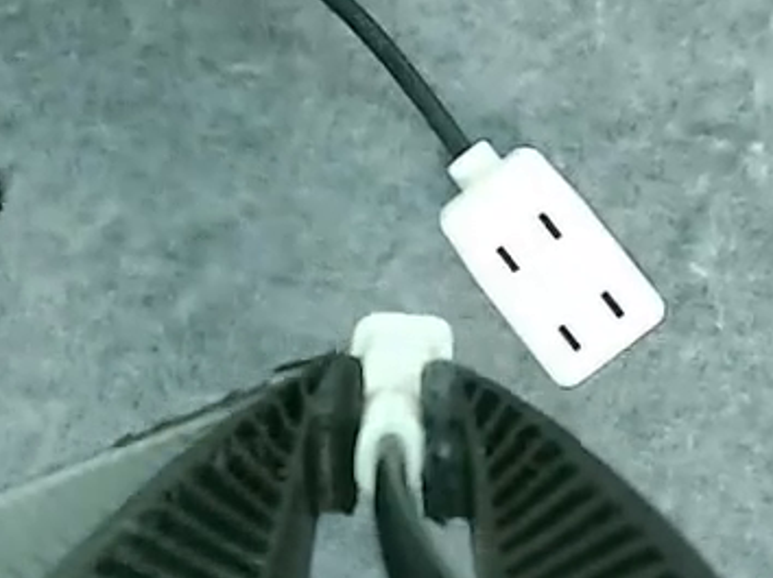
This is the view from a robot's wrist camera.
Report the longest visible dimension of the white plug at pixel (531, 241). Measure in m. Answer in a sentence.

The maximum extent of the white plug at pixel (531, 241) is roughly 0.056 metres.

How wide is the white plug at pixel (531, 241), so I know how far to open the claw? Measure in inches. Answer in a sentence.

The width of the white plug at pixel (531, 241) is 1.2 inches.

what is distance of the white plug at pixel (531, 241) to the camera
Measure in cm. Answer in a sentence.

The white plug at pixel (531, 241) appears at a camera distance of 21.4 centimetres.

